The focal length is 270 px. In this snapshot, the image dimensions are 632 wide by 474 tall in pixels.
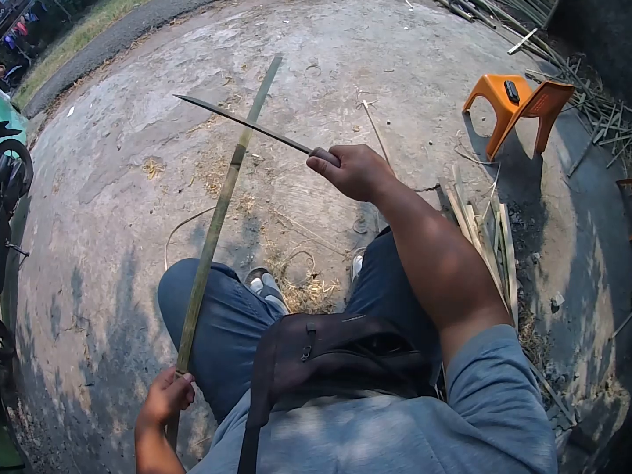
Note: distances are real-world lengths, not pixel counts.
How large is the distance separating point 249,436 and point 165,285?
322 mm

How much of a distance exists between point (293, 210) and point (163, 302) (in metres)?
0.543

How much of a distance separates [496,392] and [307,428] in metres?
0.215

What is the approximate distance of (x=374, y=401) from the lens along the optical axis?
0.289 meters

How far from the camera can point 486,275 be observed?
29.4cm

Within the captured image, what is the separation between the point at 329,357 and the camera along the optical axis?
26.5 centimetres

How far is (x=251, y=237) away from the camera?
860 millimetres

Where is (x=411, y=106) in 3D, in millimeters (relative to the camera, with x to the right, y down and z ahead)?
(405, -536, 977)

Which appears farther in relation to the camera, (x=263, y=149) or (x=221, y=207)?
(x=263, y=149)

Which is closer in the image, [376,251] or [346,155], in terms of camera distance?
[346,155]

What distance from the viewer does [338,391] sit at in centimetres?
30.1

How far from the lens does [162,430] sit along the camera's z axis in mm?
304

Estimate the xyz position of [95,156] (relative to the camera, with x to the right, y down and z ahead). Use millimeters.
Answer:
(-1143, -420, 1013)

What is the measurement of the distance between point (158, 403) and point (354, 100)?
1.149 m

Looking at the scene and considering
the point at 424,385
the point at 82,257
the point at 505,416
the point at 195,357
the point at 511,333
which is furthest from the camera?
the point at 82,257

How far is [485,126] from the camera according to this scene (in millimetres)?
914

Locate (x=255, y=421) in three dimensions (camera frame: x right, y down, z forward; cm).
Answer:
(-5.5, 17.8, 21.0)

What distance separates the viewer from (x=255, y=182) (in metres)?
0.914

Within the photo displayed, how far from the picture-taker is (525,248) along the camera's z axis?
2.603 ft

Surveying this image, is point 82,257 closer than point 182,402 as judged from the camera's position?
No

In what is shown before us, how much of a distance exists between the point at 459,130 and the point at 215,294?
1046mm

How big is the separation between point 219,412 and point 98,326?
75.5cm

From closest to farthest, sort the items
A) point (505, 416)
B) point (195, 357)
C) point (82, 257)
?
1. point (505, 416)
2. point (195, 357)
3. point (82, 257)
